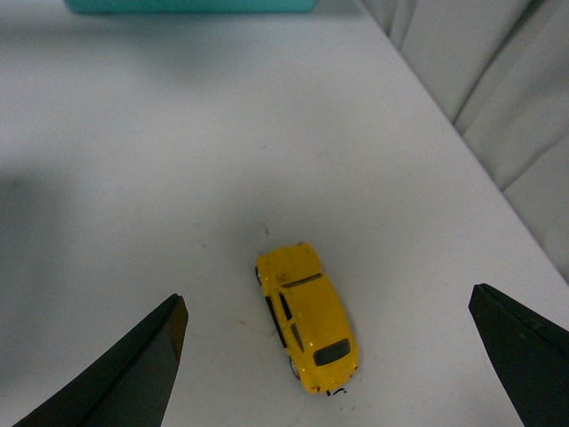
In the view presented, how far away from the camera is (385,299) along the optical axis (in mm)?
286

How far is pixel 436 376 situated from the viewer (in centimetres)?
26.0

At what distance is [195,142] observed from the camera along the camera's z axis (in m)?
0.332

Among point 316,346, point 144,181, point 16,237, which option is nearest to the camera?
point 316,346

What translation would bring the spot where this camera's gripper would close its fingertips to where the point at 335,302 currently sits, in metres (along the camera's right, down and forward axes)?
(0.026, 0.033, 0.133)

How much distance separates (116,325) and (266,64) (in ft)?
1.068

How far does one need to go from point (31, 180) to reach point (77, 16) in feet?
0.767

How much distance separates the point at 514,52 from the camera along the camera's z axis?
32.6 cm

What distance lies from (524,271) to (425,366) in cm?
14.7

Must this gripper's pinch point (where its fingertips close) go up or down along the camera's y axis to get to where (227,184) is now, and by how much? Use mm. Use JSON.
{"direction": "up", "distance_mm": 52}

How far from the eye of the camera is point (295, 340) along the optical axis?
22.7 cm

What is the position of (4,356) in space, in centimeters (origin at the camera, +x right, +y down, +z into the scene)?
(-17.1, 8.4, 21.4)

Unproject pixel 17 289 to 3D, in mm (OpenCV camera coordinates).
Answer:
(-179, 48, 234)

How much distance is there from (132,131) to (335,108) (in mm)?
216

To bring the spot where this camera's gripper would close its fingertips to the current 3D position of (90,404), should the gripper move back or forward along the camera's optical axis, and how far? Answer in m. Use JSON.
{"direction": "back", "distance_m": 0.035}

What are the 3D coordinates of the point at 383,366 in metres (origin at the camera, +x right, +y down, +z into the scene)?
(0.072, 0.109, 0.258)

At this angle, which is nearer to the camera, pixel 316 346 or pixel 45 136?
pixel 316 346

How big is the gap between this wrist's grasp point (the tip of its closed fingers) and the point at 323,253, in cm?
19.8

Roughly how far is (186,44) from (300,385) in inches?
14.96

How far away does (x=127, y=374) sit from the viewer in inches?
2.92

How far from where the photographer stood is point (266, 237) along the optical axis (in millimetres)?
291

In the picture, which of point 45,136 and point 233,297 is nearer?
point 233,297

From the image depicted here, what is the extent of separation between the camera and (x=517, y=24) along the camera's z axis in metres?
0.323

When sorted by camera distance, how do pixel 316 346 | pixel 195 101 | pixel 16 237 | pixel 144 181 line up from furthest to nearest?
1. pixel 195 101
2. pixel 144 181
3. pixel 16 237
4. pixel 316 346

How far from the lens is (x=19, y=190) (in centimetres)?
27.3

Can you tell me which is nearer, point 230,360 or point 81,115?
point 230,360

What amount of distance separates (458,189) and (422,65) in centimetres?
17.9
